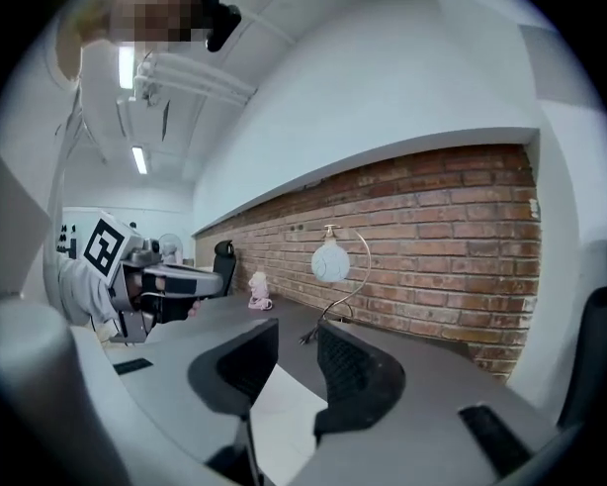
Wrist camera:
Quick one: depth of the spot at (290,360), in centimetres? 36.2 centimetres.
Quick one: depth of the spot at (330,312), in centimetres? 69.3 centimetres.
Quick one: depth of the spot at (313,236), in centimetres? 79.4 centimetres.
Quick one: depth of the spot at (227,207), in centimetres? 137.7 centimetres.
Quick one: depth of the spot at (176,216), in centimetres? 332.9 centimetres.
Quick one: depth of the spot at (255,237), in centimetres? 122.8 centimetres.
